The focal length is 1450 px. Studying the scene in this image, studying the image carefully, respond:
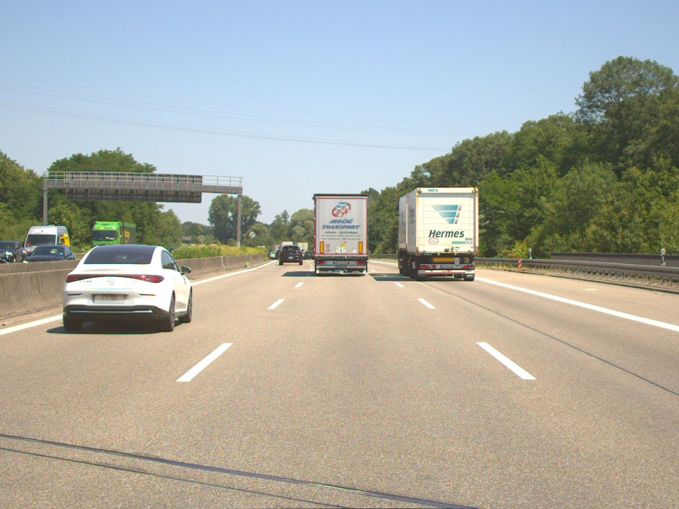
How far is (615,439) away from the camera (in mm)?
11874

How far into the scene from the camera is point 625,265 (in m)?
62.7

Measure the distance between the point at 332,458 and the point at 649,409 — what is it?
4462 mm

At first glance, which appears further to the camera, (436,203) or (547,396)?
(436,203)

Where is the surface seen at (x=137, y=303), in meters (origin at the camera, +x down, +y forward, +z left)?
(0.72, 21.74, 3.01)

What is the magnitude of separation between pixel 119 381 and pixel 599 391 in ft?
18.4

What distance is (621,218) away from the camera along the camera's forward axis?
7507 cm

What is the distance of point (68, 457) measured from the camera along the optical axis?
1082cm

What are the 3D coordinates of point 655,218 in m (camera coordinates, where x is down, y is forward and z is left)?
(-1.83, 74.93, -16.35)

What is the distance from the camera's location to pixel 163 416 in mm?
13323

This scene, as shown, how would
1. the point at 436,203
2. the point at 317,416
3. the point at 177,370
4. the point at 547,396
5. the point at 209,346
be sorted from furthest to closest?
the point at 436,203, the point at 209,346, the point at 177,370, the point at 547,396, the point at 317,416

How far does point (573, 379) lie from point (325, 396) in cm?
341

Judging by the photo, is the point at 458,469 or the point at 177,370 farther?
the point at 177,370

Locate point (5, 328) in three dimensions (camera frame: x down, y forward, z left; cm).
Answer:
(137, 2720, 622)

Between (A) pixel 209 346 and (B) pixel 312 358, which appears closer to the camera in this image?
(B) pixel 312 358

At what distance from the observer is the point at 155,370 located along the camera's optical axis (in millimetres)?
18332

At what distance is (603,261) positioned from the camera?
6811cm

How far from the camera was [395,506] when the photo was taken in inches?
344

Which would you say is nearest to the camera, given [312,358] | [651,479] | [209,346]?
[651,479]

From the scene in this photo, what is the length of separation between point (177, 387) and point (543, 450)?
19.6ft

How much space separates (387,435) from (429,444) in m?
0.69

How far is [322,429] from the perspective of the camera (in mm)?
12441

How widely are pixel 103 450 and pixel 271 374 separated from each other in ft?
21.9
